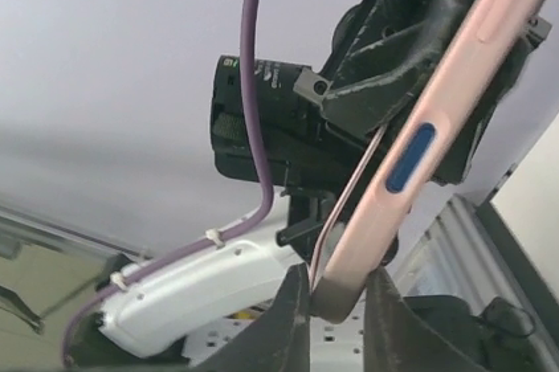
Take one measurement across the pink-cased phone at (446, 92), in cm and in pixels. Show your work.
Real span ≈ 1.2 cm
Opposite edges: (429, 82), (472, 108)
Span in pixels = √((472 - 429)² + (108 - 82)²) = 50 px
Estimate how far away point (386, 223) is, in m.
0.130
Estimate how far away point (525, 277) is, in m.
0.572
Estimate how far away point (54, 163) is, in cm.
66.8
